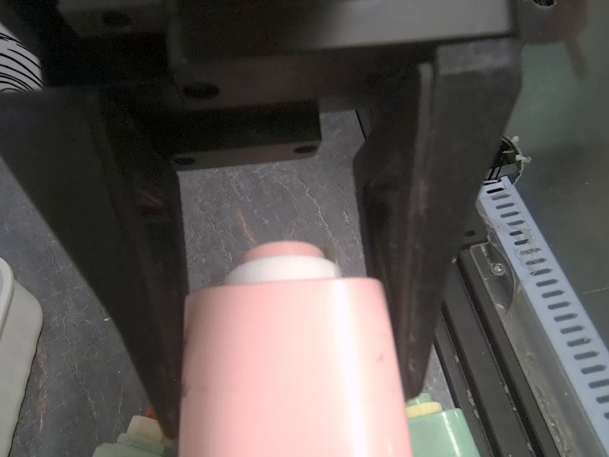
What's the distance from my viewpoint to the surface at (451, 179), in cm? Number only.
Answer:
8.5
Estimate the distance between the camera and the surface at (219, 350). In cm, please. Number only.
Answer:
8.4
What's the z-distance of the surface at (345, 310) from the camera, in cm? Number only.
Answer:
9.0
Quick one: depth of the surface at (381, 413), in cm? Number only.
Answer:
8.1
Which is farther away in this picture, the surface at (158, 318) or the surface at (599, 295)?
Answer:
surface at (599, 295)
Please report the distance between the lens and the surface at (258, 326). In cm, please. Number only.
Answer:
8.5
